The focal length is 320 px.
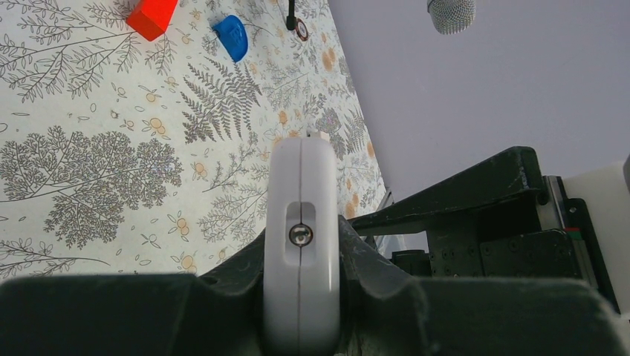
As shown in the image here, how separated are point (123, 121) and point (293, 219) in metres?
0.259

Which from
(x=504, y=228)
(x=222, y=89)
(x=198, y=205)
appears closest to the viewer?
(x=504, y=228)

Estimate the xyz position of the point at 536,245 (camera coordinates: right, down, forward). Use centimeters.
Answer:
(9.9, 2.9, 14.3)

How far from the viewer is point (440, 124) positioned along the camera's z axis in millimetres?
738

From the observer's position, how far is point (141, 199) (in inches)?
10.65

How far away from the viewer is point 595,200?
0.133m

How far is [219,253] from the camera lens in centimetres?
33.3

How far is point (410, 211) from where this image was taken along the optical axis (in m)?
0.177

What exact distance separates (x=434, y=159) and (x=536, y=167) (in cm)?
66.8

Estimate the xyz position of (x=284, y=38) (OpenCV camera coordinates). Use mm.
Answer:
(-53, -232, 518)

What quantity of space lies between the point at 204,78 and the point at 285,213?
0.330 meters

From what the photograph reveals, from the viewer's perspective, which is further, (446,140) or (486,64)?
(446,140)

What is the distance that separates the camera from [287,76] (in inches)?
19.97

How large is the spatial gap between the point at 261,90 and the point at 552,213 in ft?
1.243

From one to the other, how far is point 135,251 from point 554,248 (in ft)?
0.920

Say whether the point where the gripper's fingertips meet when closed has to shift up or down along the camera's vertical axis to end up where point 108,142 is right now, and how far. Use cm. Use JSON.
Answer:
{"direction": "up", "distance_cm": 5.0}

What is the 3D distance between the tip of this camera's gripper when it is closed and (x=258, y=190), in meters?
0.263

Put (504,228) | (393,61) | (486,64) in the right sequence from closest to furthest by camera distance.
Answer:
1. (504,228)
2. (486,64)
3. (393,61)

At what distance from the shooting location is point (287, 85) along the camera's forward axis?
503 millimetres

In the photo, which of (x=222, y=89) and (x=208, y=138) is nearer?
(x=208, y=138)

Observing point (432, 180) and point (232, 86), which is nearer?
point (232, 86)

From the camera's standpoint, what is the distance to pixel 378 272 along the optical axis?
0.080 metres

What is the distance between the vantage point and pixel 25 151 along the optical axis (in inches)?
8.23

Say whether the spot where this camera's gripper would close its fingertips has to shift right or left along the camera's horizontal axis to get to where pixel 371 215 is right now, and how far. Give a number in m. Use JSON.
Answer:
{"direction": "right", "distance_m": 0.035}

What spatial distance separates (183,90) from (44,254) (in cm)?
19.2

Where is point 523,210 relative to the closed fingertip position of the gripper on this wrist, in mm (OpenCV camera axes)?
(103, -5, 5)

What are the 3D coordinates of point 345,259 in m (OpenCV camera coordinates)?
(0.008, 0.022, 0.092)
